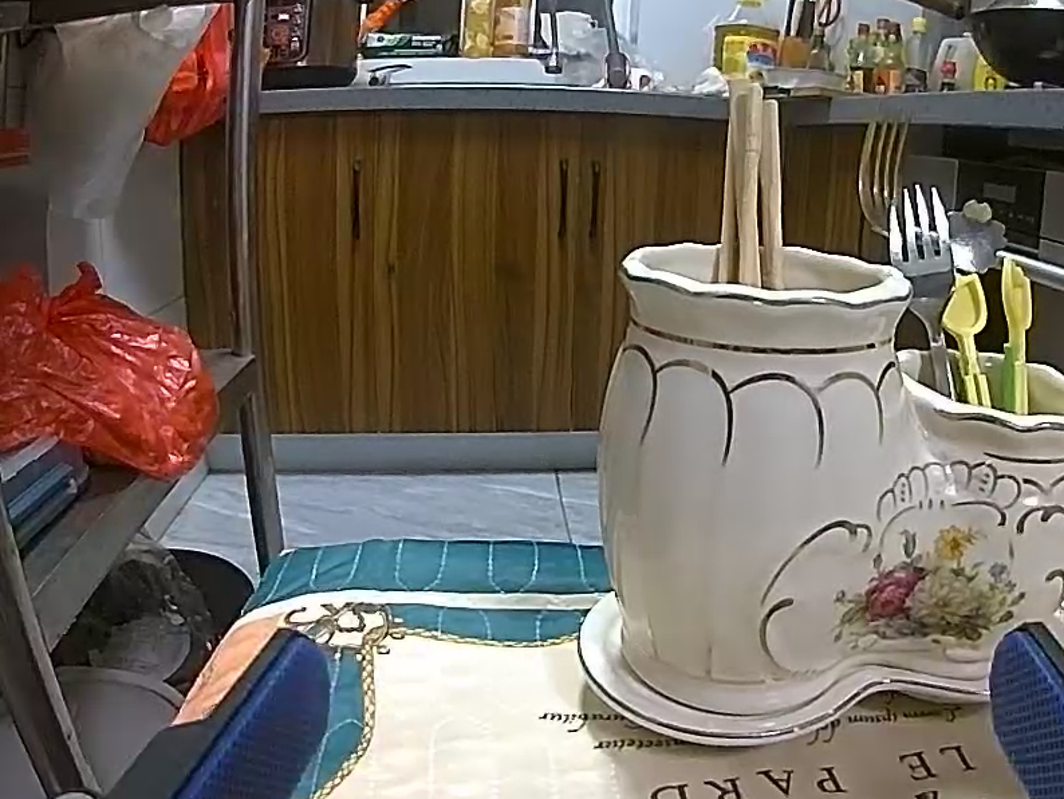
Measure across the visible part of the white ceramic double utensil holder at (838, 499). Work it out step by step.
True span ≈ 14.6 cm
Edges: (822, 724), (866, 263)
Span in the image = √((866 - 822)² + (724 - 263)²) = 463 px
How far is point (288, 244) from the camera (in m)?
1.481
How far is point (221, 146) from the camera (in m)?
1.391
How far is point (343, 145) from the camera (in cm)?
144.3
